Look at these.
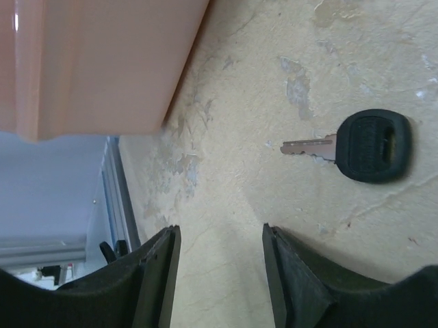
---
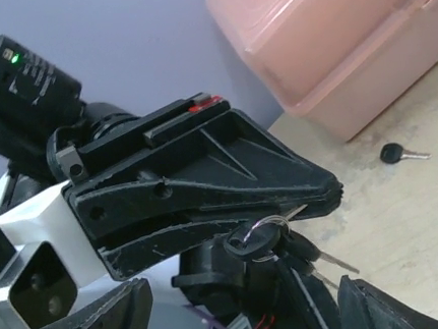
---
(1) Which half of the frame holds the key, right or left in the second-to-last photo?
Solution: right
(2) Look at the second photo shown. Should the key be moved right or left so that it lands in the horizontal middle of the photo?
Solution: left
